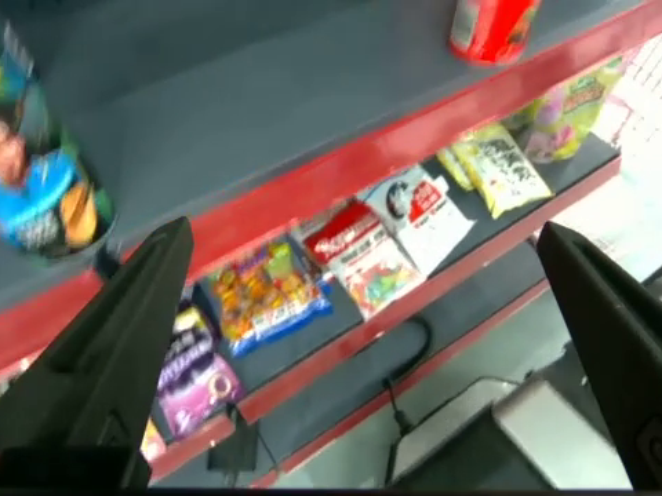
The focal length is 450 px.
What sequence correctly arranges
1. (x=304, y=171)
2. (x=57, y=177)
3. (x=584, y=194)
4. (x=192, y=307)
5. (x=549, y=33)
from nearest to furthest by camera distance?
1. (x=57, y=177)
2. (x=304, y=171)
3. (x=549, y=33)
4. (x=192, y=307)
5. (x=584, y=194)

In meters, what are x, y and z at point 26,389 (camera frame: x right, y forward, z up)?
(-0.050, 0.073, -0.023)

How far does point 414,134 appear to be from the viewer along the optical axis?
0.35m

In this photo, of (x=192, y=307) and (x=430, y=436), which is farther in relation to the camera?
(x=430, y=436)

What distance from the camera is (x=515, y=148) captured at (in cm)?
87.5

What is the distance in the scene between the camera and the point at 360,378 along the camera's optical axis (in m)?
1.14

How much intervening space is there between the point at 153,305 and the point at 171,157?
252mm

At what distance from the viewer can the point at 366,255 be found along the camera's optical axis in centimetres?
73.0

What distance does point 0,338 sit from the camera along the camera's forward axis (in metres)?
0.27

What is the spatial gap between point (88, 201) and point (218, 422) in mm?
464

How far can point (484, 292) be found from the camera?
1244 millimetres

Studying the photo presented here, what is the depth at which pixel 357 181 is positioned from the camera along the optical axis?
1.114ft

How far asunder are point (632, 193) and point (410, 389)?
3.420 feet

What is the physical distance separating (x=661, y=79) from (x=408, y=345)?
2.574 ft

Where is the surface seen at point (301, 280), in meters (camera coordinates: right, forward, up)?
(-0.046, 0.700, -0.050)

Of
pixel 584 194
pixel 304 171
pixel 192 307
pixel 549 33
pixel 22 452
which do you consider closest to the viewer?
pixel 22 452

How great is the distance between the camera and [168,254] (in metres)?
0.11

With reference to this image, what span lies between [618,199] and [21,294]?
5.538 ft

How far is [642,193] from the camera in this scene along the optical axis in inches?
59.50

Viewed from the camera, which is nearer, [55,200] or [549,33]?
[55,200]

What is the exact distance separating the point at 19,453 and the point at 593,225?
5.361ft

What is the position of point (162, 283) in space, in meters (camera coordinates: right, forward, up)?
(-0.039, 0.103, -0.008)
